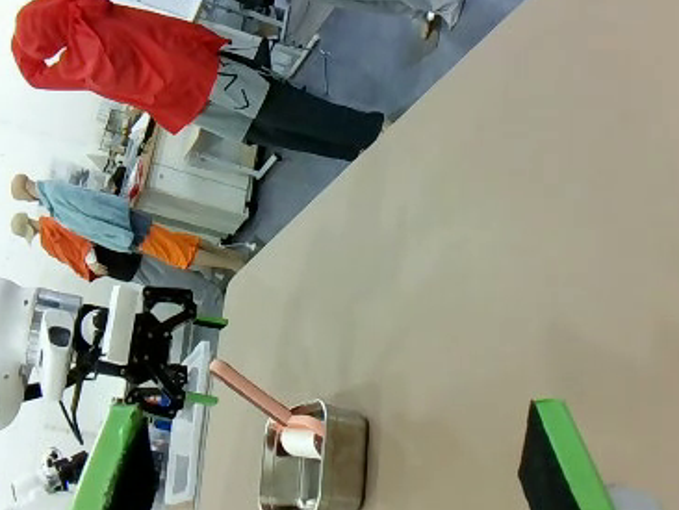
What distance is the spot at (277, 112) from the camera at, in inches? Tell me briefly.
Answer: The depth of the spot at (277, 112) is 100.8 in.
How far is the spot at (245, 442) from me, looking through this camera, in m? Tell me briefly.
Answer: The spot at (245, 442) lies at roughly 1.060 m from the camera.
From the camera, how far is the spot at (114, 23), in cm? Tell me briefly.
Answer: The spot at (114, 23) is at a depth of 237.6 cm.
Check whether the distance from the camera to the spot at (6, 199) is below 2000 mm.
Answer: No
